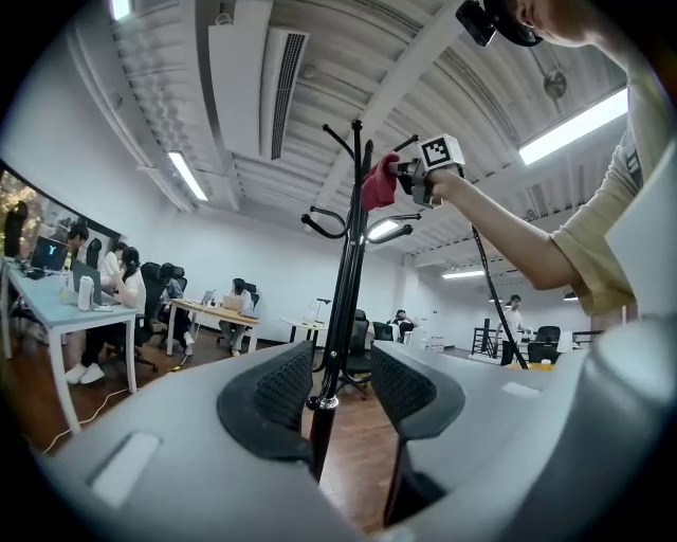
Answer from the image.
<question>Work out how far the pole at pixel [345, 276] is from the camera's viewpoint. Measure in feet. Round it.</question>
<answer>~1 foot.</answer>
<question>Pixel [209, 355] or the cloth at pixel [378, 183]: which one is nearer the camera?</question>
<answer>The cloth at pixel [378, 183].</answer>
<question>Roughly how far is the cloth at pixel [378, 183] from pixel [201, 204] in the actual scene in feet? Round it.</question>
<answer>~14 feet.</answer>
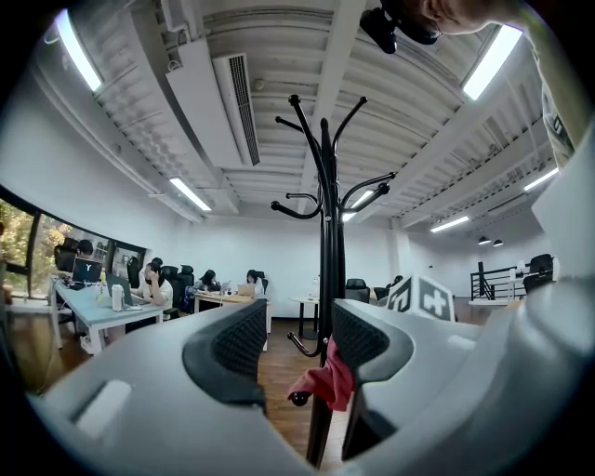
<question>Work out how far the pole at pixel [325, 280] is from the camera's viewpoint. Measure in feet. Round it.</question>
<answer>~1 foot.</answer>
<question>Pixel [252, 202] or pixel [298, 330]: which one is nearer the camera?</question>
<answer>Pixel [298, 330].</answer>
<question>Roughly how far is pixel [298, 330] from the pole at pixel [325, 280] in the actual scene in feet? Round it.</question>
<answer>~10 feet.</answer>
